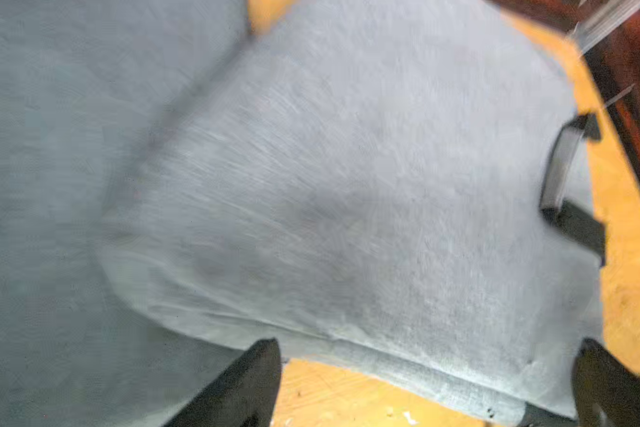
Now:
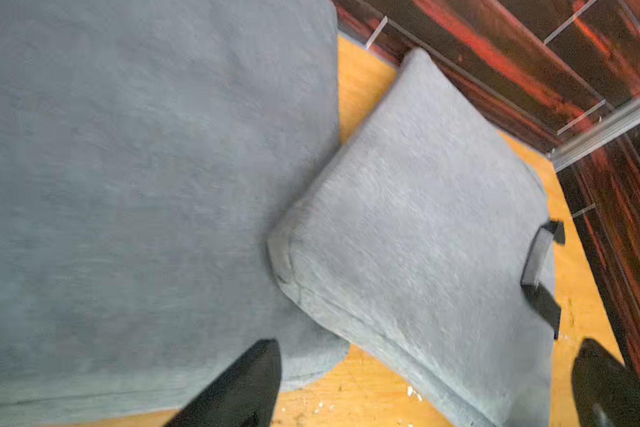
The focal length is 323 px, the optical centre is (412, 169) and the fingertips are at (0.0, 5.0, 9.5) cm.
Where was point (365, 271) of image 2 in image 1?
[276, 253]
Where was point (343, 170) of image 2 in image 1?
[227, 98]
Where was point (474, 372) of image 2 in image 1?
[484, 345]
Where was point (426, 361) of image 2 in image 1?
[405, 353]
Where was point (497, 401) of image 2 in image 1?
[523, 371]
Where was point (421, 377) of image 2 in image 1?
[401, 375]
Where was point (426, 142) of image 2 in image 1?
[383, 38]
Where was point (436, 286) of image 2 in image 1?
[412, 243]
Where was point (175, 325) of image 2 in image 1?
out of view
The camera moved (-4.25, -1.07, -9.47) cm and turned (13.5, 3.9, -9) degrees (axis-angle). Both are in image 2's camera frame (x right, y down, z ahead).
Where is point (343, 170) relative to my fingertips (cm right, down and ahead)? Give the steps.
In image 1: (227, 98)
Lens distortion: small
With the camera's turn undone = (227, 98) rotated by (-13.5, -3.9, 9) degrees = (211, 144)
Disparity in x = 211 − 343 = -132 px
Pixels from centre = 211 − 412 = -201 px
Depth = (focal length × move right − pixels from centre × move ahead) / disparity = (323 × (-4.25) − (-201) × (-9.47)) / (-132) = (-1372.75 − 1903.47) / (-132) = -3276.22 / (-132) = 24.8 cm
Right of the camera = (x − centre x) × depth / focal length = (343 − 412) × 24.8 / 323 = -5.3 cm
Down from the camera = (y − centre y) × depth / focal length = (170 − 169) × 24.8 / 323 = 0.1 cm
From the fingertips = (right, down, depth) − fingertips = (-5.3, 0.1, 24.8) − (0.0, 5.0, 9.5) = (-5.3, -4.9, 15.3) cm
Would the fingertips close on that exact spot? no
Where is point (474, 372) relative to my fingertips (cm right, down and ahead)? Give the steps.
In image 1: (484, 345)
Lens distortion: small
With the camera's turn undone = (484, 345) rotated by (-13.5, -3.9, 9) degrees = (433, 467)
Disparity in y = 467 − 372 = 95 px
Pixels from centre = 467 − 169 = 298 px
Depth = (focal length × move down − pixels from centre × move ahead) / disparity = (323 × (-1.07) − 298 × (-9.47)) / 95 = (-345.61 − (-2822.06)) / 95 = 2476.45 / 95 = 26.1 cm
Right of the camera ≈ 5.0 cm
Down from the camera ≈ 15.5 cm
From the fingertips = (right, down, depth) − fingertips = (5.0, 15.5, 26.1) − (0.0, 5.0, 9.5) = (5.0, 10.5, 16.6) cm
Would the fingertips close on that exact spot? no
